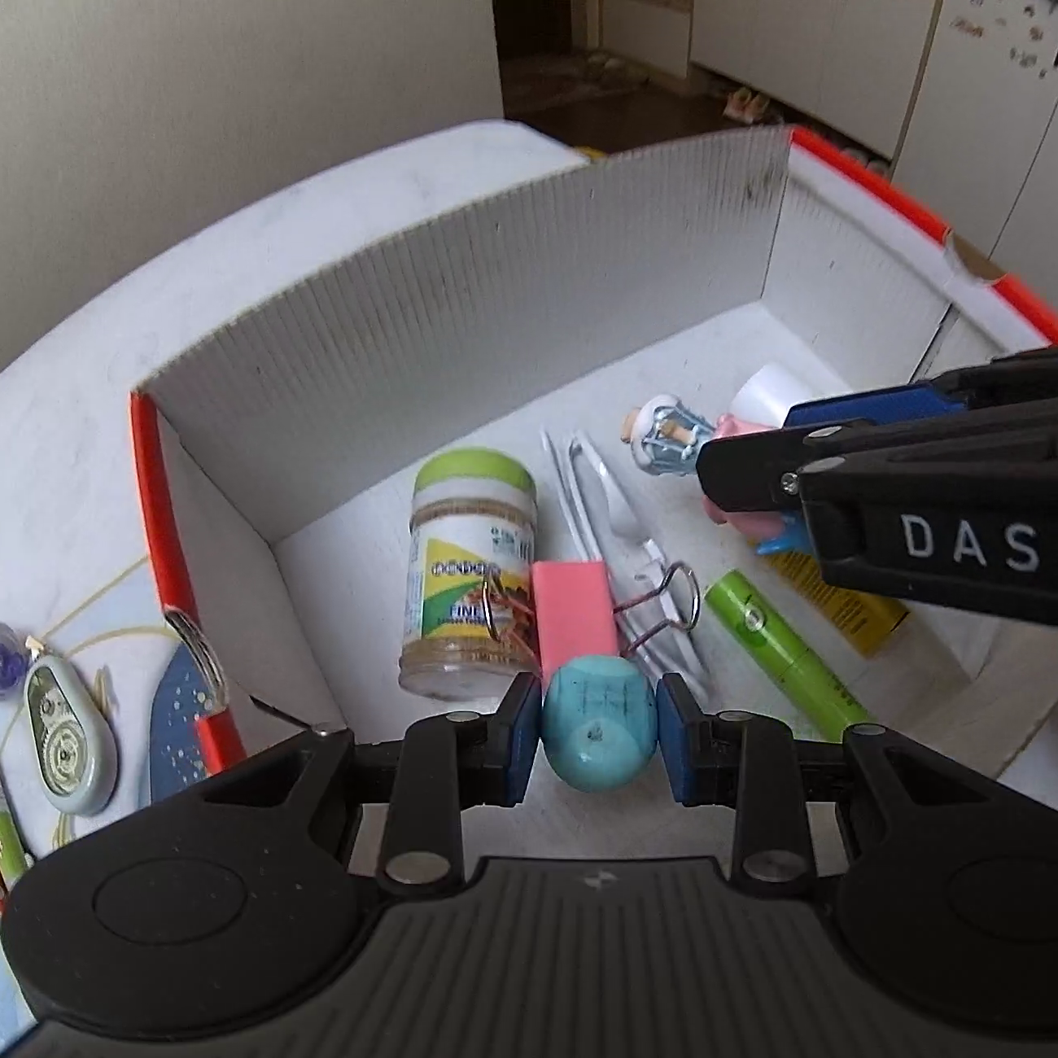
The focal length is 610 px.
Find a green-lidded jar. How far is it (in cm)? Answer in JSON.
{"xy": [474, 497], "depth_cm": 19.5}
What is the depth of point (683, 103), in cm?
197.0
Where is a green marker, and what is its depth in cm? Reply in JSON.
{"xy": [764, 633], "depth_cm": 20.5}
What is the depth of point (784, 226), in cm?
25.3
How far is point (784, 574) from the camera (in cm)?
22.6
